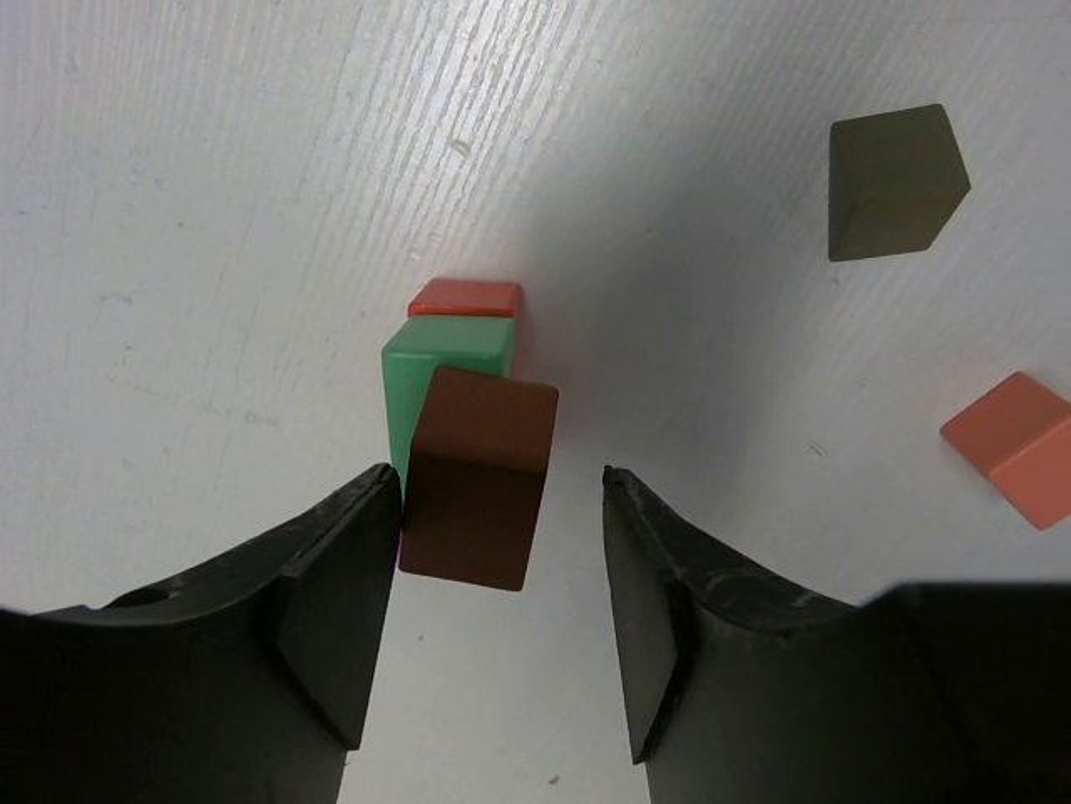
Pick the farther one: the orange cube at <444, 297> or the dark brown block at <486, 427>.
orange cube
